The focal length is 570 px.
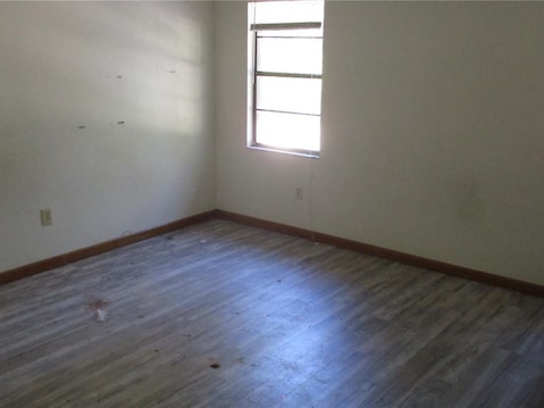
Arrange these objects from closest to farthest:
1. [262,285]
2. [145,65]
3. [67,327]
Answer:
[67,327] < [262,285] < [145,65]

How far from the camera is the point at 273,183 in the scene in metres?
5.20

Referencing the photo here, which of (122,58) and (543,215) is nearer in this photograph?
(543,215)

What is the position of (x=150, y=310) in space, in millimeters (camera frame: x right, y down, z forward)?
(-763, 670, 3551)

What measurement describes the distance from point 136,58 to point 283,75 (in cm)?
127

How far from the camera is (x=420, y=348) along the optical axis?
3.11 metres

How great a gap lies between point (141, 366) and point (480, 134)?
8.86 ft

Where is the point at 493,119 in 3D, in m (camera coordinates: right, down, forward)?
(1.51, -0.57, 3.85)

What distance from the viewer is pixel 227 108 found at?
5368mm

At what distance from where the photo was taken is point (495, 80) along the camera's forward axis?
12.4ft

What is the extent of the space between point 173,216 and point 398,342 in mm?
2690

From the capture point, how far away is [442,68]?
401 cm

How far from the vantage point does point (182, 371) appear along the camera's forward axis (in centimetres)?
285

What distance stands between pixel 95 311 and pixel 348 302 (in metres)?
1.61

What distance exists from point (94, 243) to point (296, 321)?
1.97 meters

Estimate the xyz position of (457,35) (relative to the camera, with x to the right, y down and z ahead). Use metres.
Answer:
(1.28, -1.16, 3.90)

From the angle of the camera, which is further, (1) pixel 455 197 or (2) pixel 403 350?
(1) pixel 455 197

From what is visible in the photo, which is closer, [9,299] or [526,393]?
[526,393]

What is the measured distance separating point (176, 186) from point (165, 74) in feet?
3.33

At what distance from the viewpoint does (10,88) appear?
12.4 feet

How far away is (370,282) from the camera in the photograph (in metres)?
4.06

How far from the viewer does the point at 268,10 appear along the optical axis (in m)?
4.93

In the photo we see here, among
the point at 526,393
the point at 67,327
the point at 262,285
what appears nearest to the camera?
the point at 526,393
